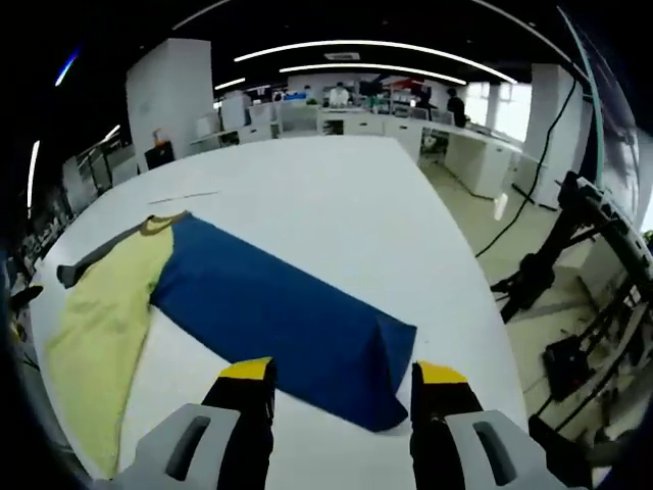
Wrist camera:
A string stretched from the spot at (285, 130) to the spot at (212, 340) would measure 2332 mm.
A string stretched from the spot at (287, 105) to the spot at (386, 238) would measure 2256 mm.
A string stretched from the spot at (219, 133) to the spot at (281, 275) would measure 2615 mm.
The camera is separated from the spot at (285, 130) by 1929 mm.
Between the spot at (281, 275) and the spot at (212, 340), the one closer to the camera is the spot at (212, 340).
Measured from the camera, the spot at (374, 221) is 306 mm away.
